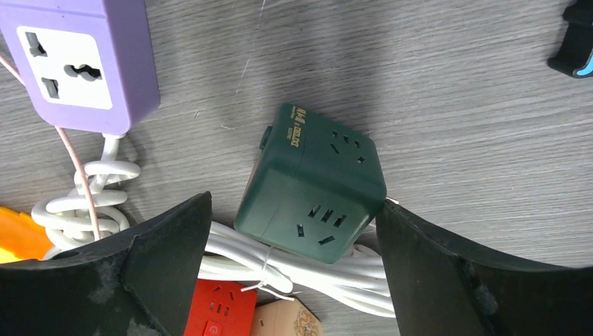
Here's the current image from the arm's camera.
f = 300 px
If a push sent the purple plastic power strip sliding away from the dark green cube adapter, which direction would it head from the camera's viewpoint, left or right?
=> Left.
To wedge a folded napkin into the gap between the purple plastic power strip and the dark green cube adapter, which side of the dark green cube adapter should it go against, from the camera's view: right or left?
=> Left.
